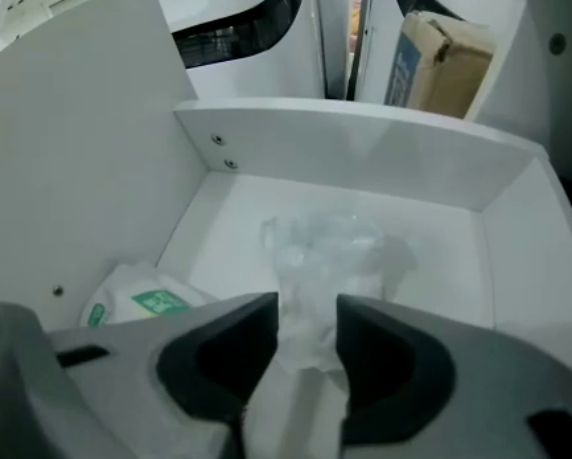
> Please report the distance between the lens and the spot at pixel (309, 192). (in cm) A rough figure will do.
17 centimeters
> Compute the depth difference, the spot at pixel (268, 89) minus the spot at pixel (259, 118). (in cm) A rough figure will do.
29 centimeters
> depth from camera for the spot at pixel (226, 238)
(in cm) A rough figure will do.
17 centimeters
> The spot at pixel (492, 229) further away than the spot at pixel (213, 147)?
no
> Check: the spot at pixel (428, 222) nearer than 6 centimeters to camera?
no
> distance the spot at pixel (309, 192) and the spot at pixel (226, 238)
(in cm) A rough figure will do.
8 centimeters
